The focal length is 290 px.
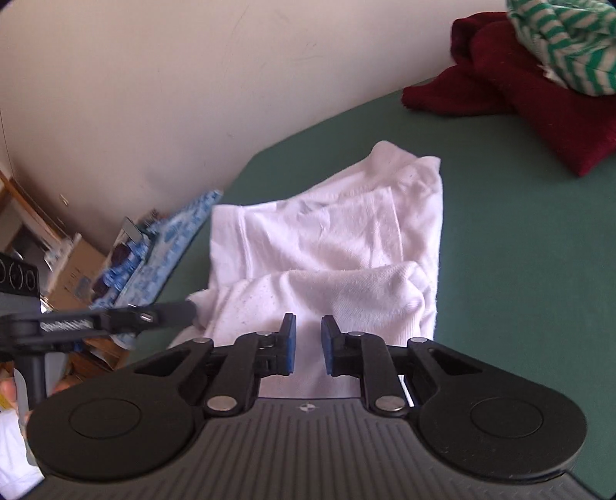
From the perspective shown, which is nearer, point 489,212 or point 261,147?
point 489,212

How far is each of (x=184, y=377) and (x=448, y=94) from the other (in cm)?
39.2

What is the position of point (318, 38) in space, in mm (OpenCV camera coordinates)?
(16, -395, 418)

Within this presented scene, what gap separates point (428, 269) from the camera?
0.590 feet

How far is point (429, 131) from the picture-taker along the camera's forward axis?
12.00 inches

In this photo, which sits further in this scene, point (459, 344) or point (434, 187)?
point (434, 187)

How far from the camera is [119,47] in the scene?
47.3cm

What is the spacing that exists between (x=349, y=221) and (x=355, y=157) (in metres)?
0.17

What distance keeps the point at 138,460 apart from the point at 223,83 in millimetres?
681

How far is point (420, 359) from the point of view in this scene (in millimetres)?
73

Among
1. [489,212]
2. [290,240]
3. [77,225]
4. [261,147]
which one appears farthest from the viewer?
[77,225]

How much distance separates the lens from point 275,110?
577 mm

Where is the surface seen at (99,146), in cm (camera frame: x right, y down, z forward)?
(-79.5, -40.6, 81.0)

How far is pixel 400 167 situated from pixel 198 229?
21.77 inches

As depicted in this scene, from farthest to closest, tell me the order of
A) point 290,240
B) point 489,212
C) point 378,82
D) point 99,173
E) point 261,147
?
point 99,173, point 261,147, point 378,82, point 290,240, point 489,212

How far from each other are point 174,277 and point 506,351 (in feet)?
1.68

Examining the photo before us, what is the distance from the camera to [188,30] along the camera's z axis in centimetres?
44.0

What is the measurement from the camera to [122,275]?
768 mm

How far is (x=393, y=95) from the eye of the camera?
0.44 m

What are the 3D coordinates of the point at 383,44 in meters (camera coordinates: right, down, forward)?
(0.129, -0.368, 0.394)

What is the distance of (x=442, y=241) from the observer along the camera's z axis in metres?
0.20

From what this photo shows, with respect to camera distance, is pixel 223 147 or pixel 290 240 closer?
pixel 290 240

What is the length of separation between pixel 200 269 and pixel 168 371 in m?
0.39
